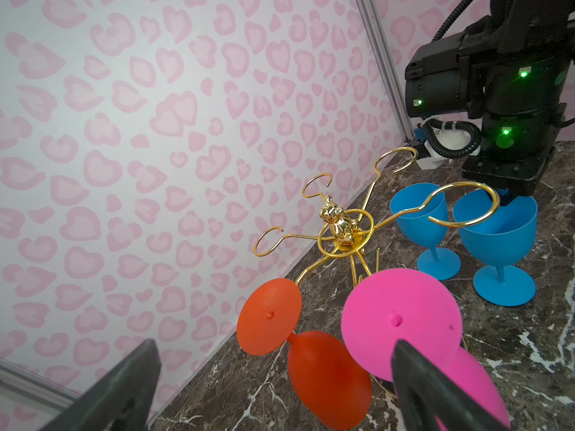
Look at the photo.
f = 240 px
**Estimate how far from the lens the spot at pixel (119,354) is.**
About 0.576 meters from the camera.

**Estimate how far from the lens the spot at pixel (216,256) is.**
About 0.652 meters from the camera.

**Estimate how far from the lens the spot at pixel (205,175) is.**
About 0.599 meters from the camera.

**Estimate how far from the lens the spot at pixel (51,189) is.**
About 0.458 meters from the camera.

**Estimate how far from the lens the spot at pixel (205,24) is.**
About 0.537 meters from the camera.

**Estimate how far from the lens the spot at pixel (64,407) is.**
About 0.513 meters from the camera.

